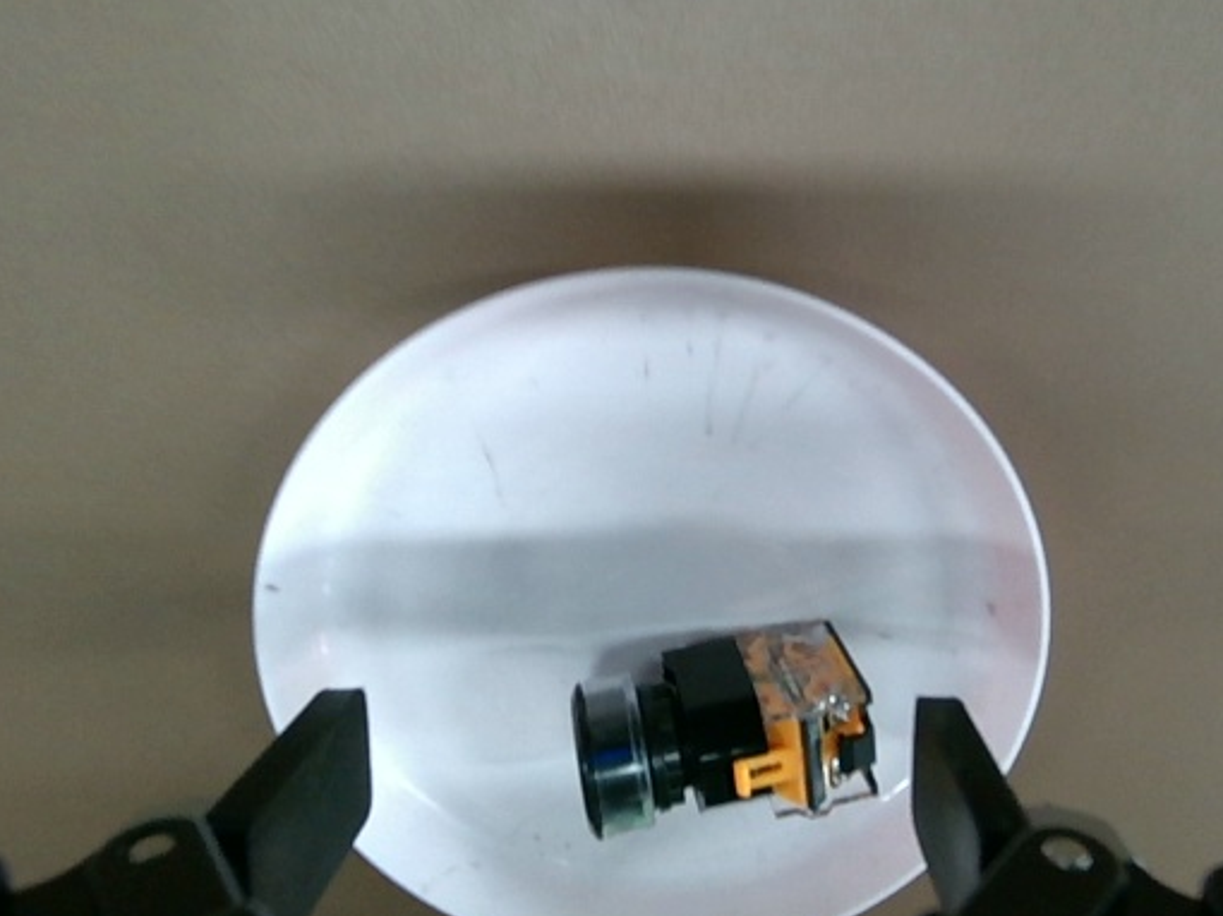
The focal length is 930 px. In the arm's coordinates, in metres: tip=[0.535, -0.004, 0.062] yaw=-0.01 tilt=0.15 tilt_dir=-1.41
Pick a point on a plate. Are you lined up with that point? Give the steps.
Plate: pixel (612, 466)
Spot straight below the gripper: (657, 552)
Gap right in the picture ~ -0.010 m
Gap up in the picture ~ 0.023 m
Picture right, in the arm's axes = (cos(yaw), sin(yaw)) = (cos(-0.01), sin(-0.01)) = (1.000, -0.010)
Picture up, in the arm's axes = (-sin(yaw), cos(yaw)) = (0.010, 1.000)
Move = gap right * picture right + gap up * picture up = -0.010 * (1.000, -0.010) + 0.023 * (0.010, 1.000) = (-0.010, 0.023) m
New position = tip + move = (0.535, -0.004) + (-0.010, 0.023) = (0.525, 0.019) m
Distance to move = sqrt((-0.010)**2 + 0.023**2) = 0.025 m
Lined up (within 0.02 m)? 0.025 >= 0.02, so no
